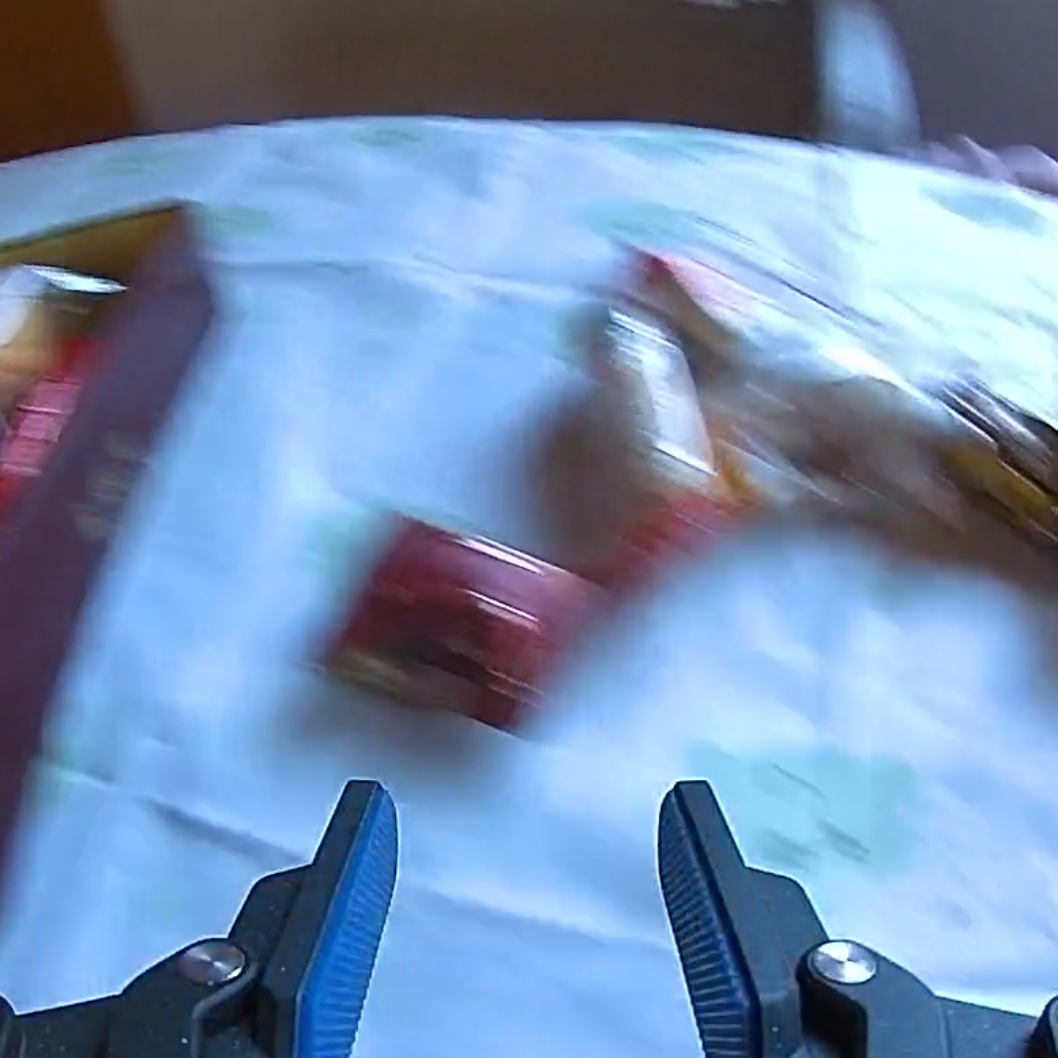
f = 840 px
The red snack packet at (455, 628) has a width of 5 cm.
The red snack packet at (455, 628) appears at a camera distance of 19 cm.
